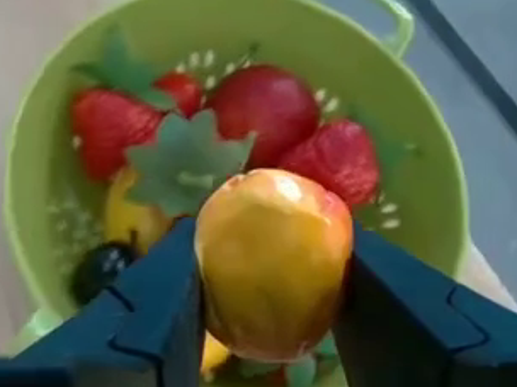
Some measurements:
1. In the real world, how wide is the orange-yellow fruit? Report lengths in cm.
2.4 centimetres.
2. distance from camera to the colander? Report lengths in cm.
20.2 centimetres.
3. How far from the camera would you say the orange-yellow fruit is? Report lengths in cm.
8.7 centimetres.
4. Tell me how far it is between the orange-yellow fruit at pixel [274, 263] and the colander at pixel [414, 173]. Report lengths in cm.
13.0 centimetres.
